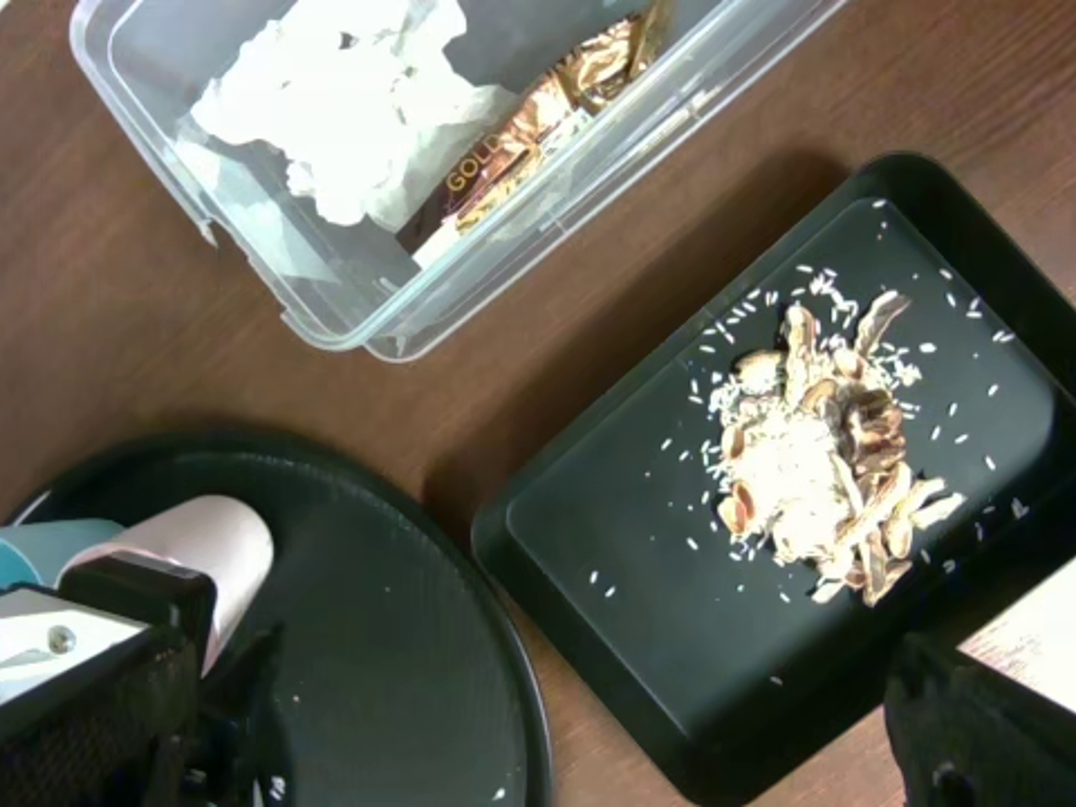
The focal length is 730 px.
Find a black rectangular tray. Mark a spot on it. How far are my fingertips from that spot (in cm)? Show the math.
Where the fingertips would meet: pixel (534, 668), depth ≈ 9.5 cm
Black rectangular tray: pixel (734, 671), depth ≈ 36.8 cm
Ahead = object depth − fingertip depth = 36.8 − 9.5 = 27.3 cm
Right of the fingertips ≈ 10.1 cm
Down from the fingertips ≈ 10.2 cm
Straight-line distance = √(ahead² + right² + down²) = √(27.3² + 10.1² + 10.2²) = 30.8 cm
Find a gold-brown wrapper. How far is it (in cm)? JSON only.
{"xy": [590, 77], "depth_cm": 33.8}
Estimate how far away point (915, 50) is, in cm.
34.7
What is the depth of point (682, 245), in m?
0.367
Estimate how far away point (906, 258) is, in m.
0.347
